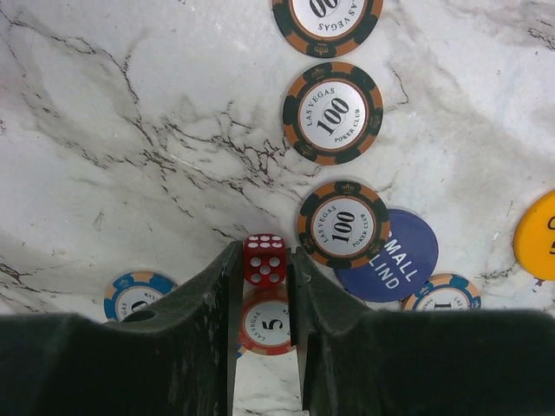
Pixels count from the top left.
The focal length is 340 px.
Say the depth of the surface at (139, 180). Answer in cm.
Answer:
14.4 cm
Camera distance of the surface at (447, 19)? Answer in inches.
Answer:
5.0 in
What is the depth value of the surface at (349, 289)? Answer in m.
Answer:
0.165 m
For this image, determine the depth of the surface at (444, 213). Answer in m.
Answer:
0.154 m
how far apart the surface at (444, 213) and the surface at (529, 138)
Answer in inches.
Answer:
1.8 in
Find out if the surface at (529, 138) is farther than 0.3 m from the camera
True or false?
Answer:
False
